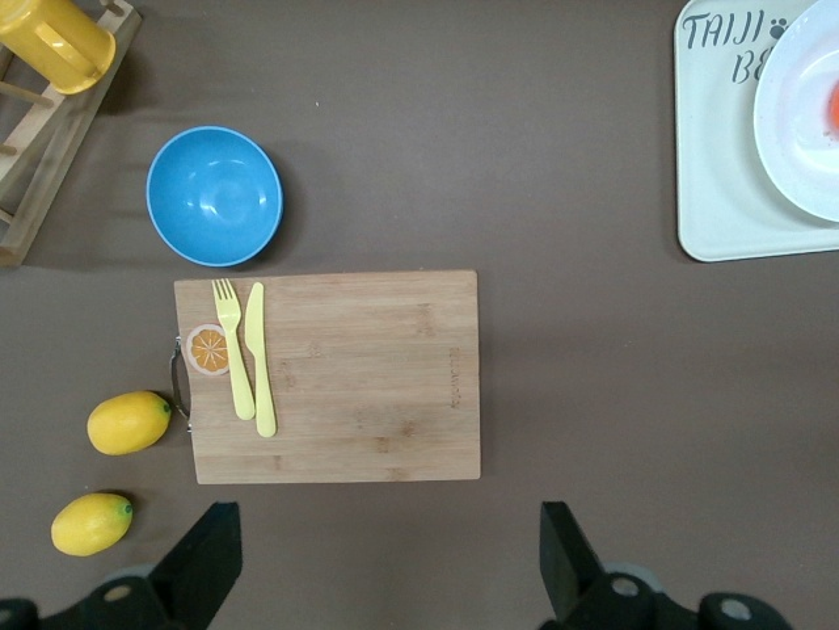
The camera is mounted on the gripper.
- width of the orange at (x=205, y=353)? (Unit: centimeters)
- 4.6 cm.
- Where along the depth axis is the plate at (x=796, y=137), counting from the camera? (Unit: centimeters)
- 52.2 cm.
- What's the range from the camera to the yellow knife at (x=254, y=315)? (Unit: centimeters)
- 55.0 cm.
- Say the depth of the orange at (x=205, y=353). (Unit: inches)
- 21.9 in.
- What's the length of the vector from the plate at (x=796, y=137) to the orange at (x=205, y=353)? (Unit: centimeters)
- 66.7 cm.
